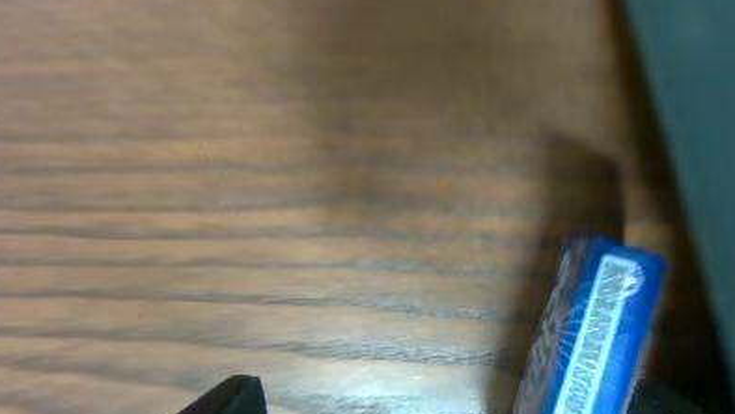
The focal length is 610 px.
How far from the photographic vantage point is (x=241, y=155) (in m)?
0.20

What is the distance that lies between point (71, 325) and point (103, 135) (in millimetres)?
61

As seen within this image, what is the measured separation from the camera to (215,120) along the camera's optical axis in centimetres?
19.7

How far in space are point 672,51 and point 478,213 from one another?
0.07m

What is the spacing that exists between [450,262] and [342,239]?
0.04 m

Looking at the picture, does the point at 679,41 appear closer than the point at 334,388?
Yes

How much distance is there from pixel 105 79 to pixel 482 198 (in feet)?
0.41

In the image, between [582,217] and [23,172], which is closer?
[582,217]

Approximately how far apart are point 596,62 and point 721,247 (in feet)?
0.26

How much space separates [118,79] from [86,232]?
0.161ft

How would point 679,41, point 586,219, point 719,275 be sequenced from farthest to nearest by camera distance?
point 586,219
point 679,41
point 719,275

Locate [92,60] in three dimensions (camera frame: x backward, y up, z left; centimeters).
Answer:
(-20.1, 4.6, 8.5)

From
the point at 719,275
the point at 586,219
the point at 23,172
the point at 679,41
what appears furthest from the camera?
the point at 23,172

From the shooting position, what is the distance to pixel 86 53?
0.659 feet

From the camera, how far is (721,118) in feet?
0.45

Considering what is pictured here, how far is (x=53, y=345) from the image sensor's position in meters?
0.20

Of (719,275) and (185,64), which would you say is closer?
(719,275)

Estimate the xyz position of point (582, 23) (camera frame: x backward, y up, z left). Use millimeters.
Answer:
(-182, 58, -68)

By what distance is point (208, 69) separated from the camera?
7.73 inches

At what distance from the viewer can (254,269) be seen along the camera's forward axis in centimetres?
19.6

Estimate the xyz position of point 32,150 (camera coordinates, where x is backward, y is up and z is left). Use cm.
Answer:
(-20.3, 1.8, 10.4)

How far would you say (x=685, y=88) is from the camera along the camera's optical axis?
0.468 feet

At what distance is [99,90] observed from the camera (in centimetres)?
20.1
